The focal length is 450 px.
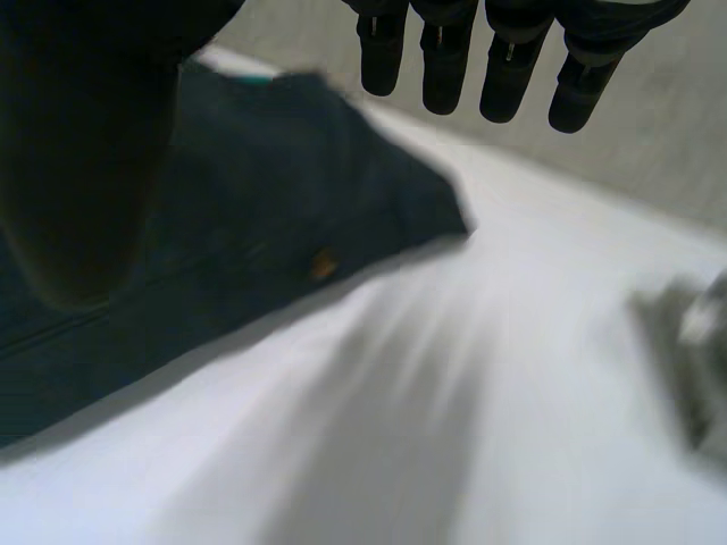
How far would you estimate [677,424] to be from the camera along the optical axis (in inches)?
11.54

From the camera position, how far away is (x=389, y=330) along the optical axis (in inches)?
11.93

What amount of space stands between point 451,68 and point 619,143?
0.584 meters

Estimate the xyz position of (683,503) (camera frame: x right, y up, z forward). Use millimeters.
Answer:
(179, -130, 246)

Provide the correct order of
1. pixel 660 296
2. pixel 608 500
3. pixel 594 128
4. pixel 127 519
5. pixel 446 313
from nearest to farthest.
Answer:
1. pixel 127 519
2. pixel 608 500
3. pixel 446 313
4. pixel 660 296
5. pixel 594 128

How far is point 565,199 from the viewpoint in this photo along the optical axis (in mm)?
583

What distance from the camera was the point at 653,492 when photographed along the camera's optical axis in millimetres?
247

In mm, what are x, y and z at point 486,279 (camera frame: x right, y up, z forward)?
(108, -9, 379)

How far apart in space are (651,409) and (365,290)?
21.1 centimetres

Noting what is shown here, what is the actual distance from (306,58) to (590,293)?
1.935ft

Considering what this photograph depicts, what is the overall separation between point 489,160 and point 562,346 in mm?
373

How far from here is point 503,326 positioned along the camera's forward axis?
0.335 meters

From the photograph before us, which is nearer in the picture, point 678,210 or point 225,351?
point 225,351

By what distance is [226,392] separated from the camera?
23.7 centimetres

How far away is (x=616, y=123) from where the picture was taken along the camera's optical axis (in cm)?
60.1

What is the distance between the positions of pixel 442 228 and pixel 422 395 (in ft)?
0.594

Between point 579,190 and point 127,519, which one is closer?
point 127,519

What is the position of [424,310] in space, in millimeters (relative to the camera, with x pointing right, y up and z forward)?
(47, -31, 328)

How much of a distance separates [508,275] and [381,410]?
0.201 meters

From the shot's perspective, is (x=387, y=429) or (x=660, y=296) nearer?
(x=387, y=429)

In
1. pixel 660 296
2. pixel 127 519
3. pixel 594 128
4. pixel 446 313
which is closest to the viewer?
pixel 127 519

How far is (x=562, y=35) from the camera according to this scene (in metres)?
0.580

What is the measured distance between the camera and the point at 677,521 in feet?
0.776
